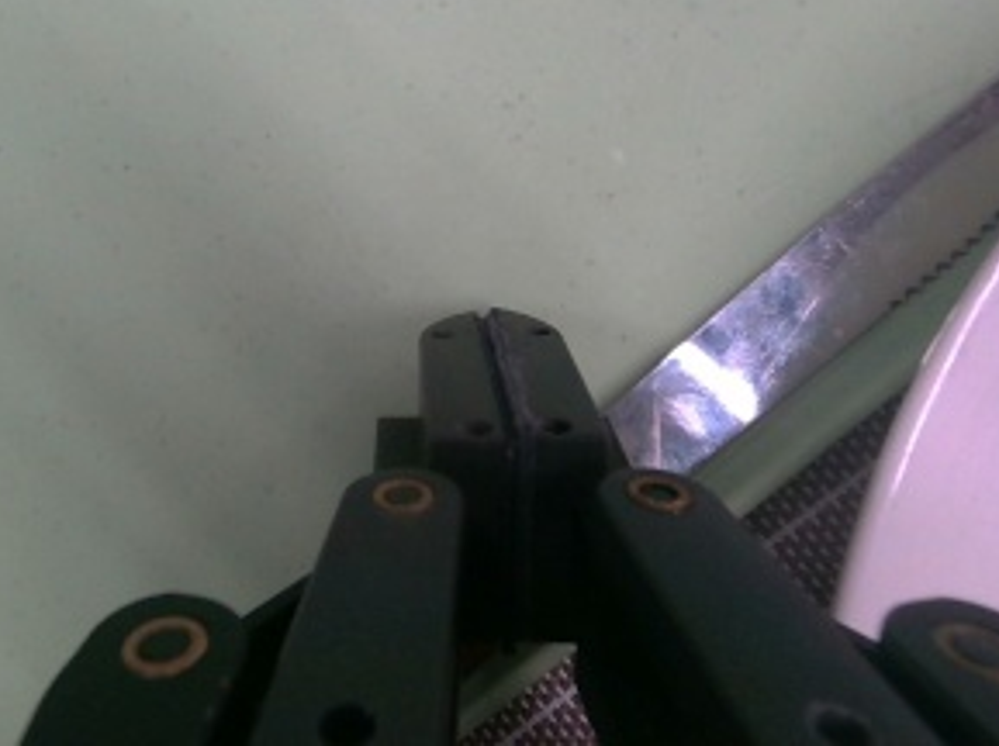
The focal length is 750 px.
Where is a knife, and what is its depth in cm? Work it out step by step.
Pixel: (910, 226)
Edges: (862, 183), (939, 280)
Apparent size = √((939 - 862)² + (280 - 183)²) = 124 px
Real size ≈ 1.7 cm
Depth = focal length · real size / apparent size = 750 · 1.7 / 124 = 10.3 cm
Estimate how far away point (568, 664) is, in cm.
9.3
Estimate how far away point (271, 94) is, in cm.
11.5
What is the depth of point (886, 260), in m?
0.104
